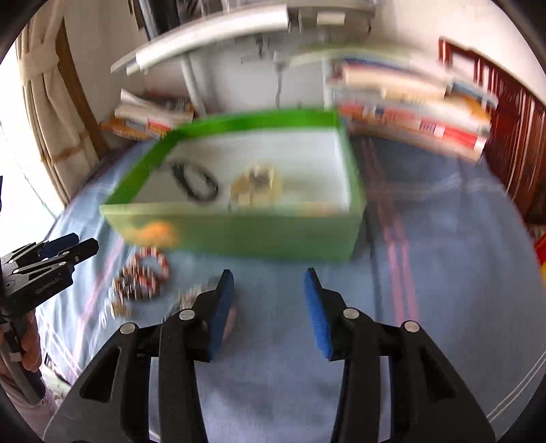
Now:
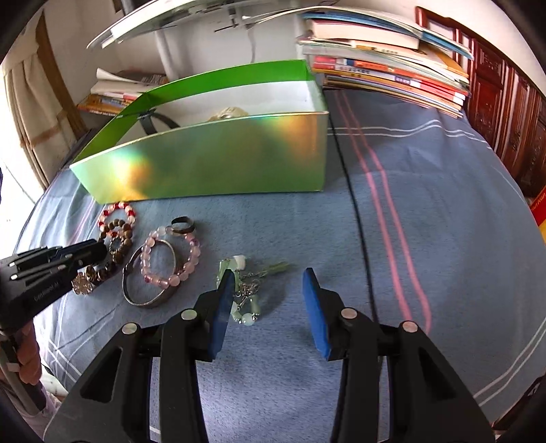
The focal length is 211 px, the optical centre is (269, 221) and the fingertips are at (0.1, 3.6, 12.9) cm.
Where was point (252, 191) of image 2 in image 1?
[285, 260]
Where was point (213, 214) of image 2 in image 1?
[249, 280]
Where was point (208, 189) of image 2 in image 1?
[243, 252]
